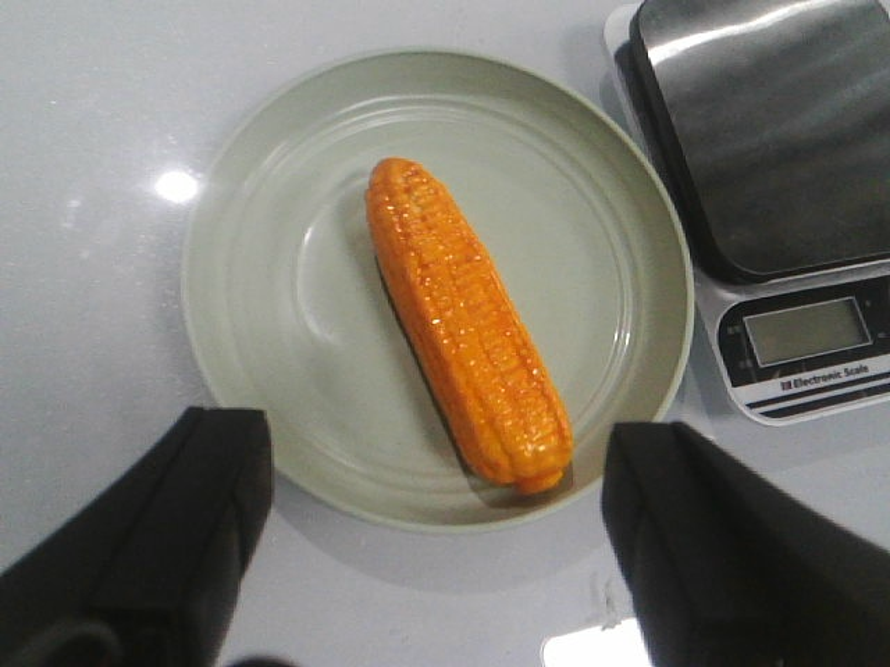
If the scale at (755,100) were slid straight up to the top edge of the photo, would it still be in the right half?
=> yes
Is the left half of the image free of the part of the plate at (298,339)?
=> no
